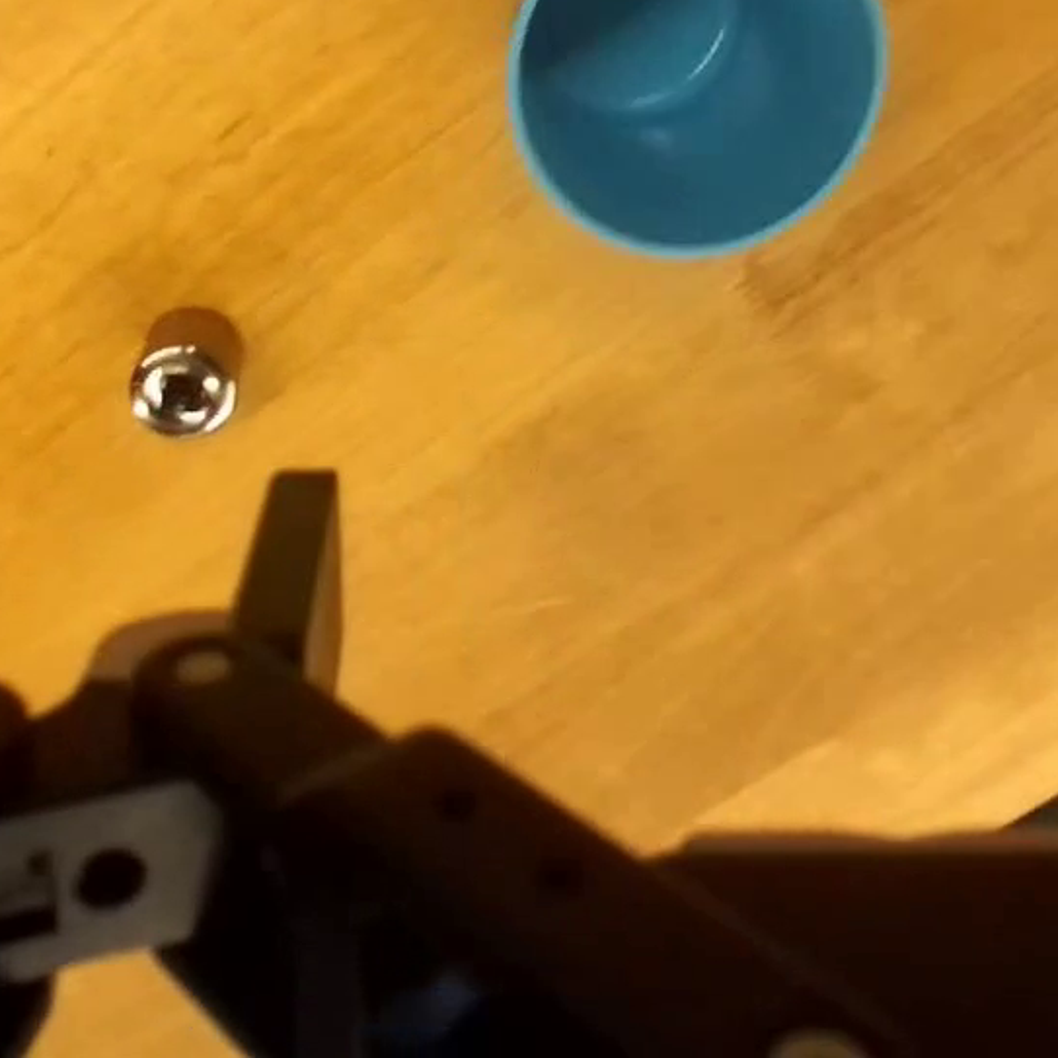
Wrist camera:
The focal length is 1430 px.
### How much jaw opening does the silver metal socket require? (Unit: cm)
2.6

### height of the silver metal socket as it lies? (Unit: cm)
3.0

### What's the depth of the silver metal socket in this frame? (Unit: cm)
36.4

